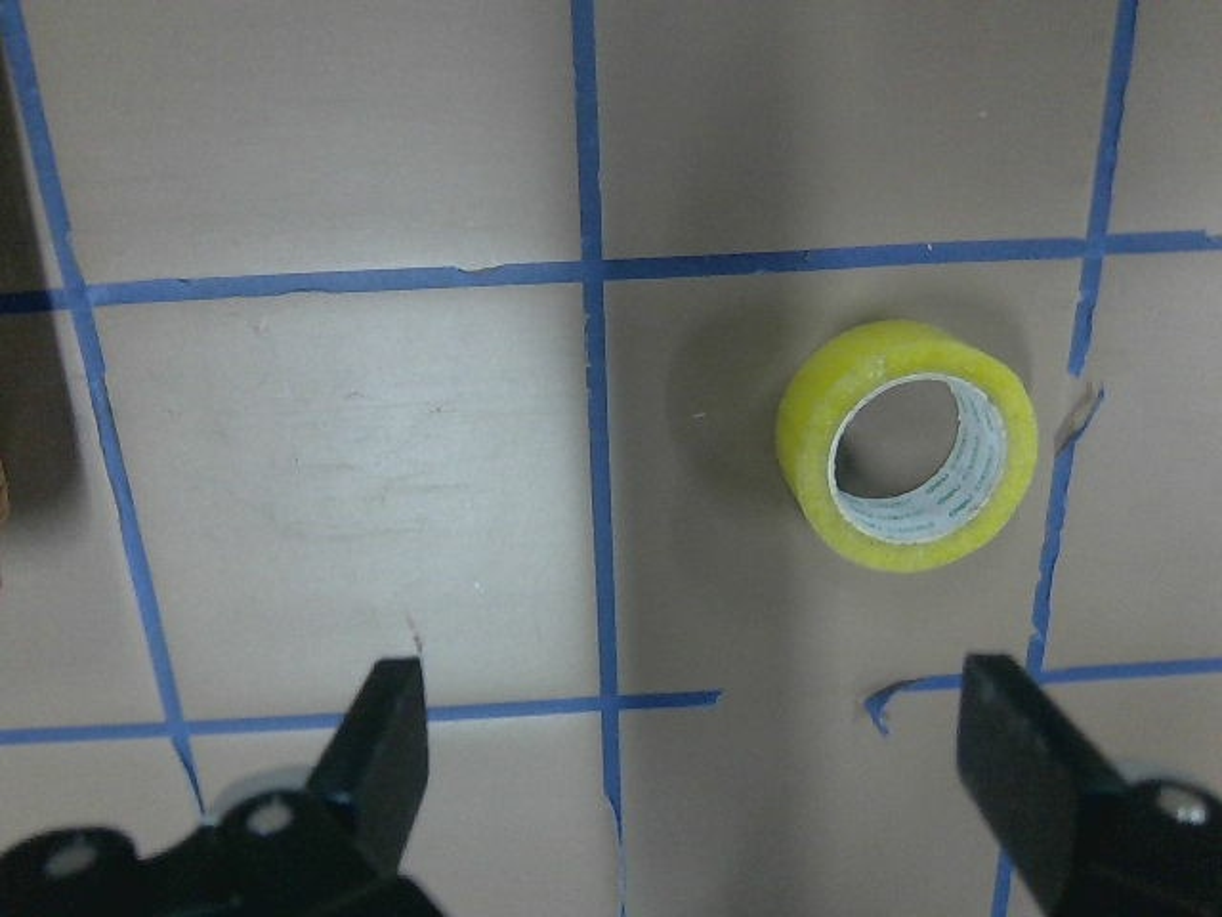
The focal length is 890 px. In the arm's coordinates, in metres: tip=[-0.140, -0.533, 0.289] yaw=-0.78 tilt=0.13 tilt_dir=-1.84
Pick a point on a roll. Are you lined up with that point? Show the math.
Roll: at (927, 526)
Where the gripper would land: (626, 353)
Gap right in the image ≈ 0.141 m
Gap up in the image ≈ -0.081 m
Image right, in the arm's axes = (cos(yaw), sin(yaw)) = (cos(-0.78), sin(-0.78)) = (0.711, -0.703)
Image up, in the arm's axes = (-sin(yaw), cos(yaw)) = (0.703, 0.711)
Move = gap right × image right + gap up × image up = 0.141 × (0.711, -0.703) + (-0.081) × (0.703, 0.711) = (0.043, -0.157) m
New position = tip + move = (-0.140, -0.533) + (0.043, -0.157) = (-0.097, -0.690) m
Distance to move = √(0.043² + (-0.157)²) = 0.163 m
Lined up (within 0.02 m)? 0.163 ≥ 0.02, so no
